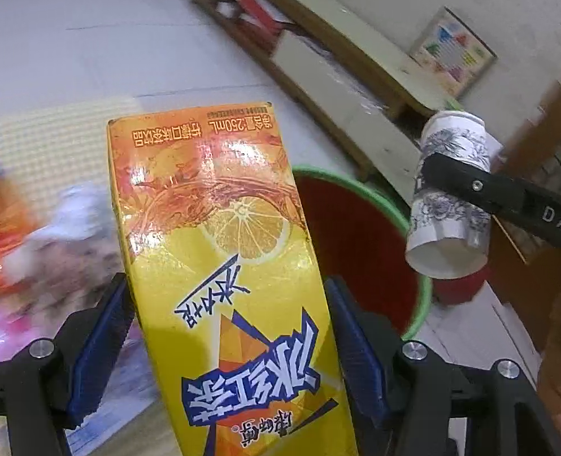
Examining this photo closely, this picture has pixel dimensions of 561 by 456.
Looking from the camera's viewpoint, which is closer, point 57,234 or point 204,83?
point 57,234

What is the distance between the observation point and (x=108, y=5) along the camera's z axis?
137.2cm

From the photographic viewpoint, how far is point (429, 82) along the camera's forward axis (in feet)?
3.910

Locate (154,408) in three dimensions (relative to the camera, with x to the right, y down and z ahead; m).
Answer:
(-0.088, 0.137, 0.223)

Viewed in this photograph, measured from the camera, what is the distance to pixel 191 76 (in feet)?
4.088

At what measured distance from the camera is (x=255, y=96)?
133.7 cm

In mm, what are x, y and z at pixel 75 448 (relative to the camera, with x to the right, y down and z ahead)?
(-119, 143, 156)

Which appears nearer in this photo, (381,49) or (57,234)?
(57,234)

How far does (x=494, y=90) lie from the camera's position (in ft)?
3.679

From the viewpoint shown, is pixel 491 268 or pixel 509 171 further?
pixel 491 268

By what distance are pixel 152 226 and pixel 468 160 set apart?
17.4 centimetres

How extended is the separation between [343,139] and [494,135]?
0.650 metres

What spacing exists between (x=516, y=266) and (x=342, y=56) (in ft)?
3.617

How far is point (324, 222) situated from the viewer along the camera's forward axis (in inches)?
18.69

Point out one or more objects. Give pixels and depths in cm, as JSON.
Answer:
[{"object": "cup", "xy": [448, 198], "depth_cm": 17.5}, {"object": "yellow-orange juice carton", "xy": [229, 277], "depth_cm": 9.5}, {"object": "basin", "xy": [353, 231], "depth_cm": 47.1}, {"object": "checked table", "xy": [48, 147], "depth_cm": 30.2}]

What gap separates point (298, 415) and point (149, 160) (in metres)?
0.087

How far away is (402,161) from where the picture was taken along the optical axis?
3.726 feet

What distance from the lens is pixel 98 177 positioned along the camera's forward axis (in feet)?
1.025
